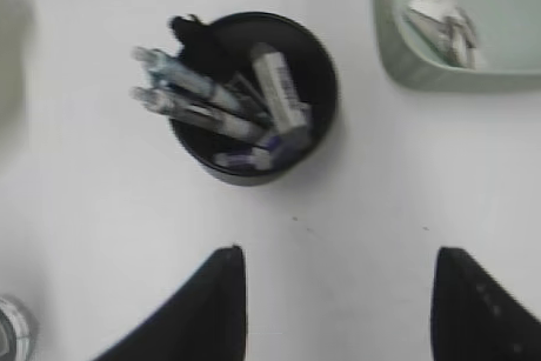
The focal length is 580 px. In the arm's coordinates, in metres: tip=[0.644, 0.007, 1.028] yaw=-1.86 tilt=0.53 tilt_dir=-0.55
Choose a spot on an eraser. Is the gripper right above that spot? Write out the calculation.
Eraser: at (276, 87)
Going straight down, the gripper lands at: (271, 246)
Error right in the image ≈ -0.003 m
Error up in the image ≈ 0.084 m
Image right, in the arm's axes = (cos(yaw), sin(yaw)) = (cos(-1.86), sin(-1.86)) = (-0.285, -0.958)
Image up, in the arm's axes = (-sin(yaw), cos(yaw)) = (0.958, -0.285)
Move = error right × image right + error up × image up = -0.003 × (-0.285, -0.958) + 0.084 × (0.958, -0.285) = (0.081, -0.021) m
Target = tip + move = (0.644, 0.007) + (0.081, -0.021) = (0.725, -0.014) m
Distance to move = √(0.081² + (-0.021)²) = 0.084 m
Lined up (within 0.02 m)? 0.084 ≥ 0.02, so no
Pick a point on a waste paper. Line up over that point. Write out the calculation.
Waste paper: at (443, 13)
Going straight down, the gripper lands at: (271, 246)
Error right in the image ≈ 0.117 m
Error up in the image ≈ 0.159 m
Image right, in the arm's axes = (cos(yaw), sin(yaw)) = (cos(-1.86), sin(-1.86)) = (-0.285, -0.958)
Image up, in the arm's axes = (-sin(yaw), cos(yaw)) = (0.958, -0.285)
Move = error right × image right + error up × image up = 0.117 × (-0.285, -0.958) + 0.159 × (0.958, -0.285) = (0.119, -0.157) m
Target = tip + move = (0.644, 0.007) + (0.119, -0.157) = (0.763, -0.150) m
Distance to move = √(0.119² + (-0.157)²) = 0.197 m
Lined up already (within 0.02 m)? 0.197 ≥ 0.02, so no
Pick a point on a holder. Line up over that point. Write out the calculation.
Holder: at (253, 98)
Going straight down, the gripper lands at: (271, 246)
Error right in the image ≈ -0.015 m
Error up in the image ≈ 0.082 m
Image right, in the arm's axes = (cos(yaw), sin(yaw)) = (cos(-1.86), sin(-1.86)) = (-0.285, -0.958)
Image up, in the arm's axes = (-sin(yaw), cos(yaw)) = (0.958, -0.285)
Move = error right × image right + error up × image up = -0.015 × (-0.285, -0.958) + 0.082 × (0.958, -0.285) = (0.083, -0.009) m
Target = tip + move = (0.644, 0.007) + (0.083, -0.009) = (0.727, -0.002) m
Distance to move = √(0.083² + (-0.009)²) = 0.083 m
Lined up already (within 0.02 m)? 0.083 ≥ 0.02, so no
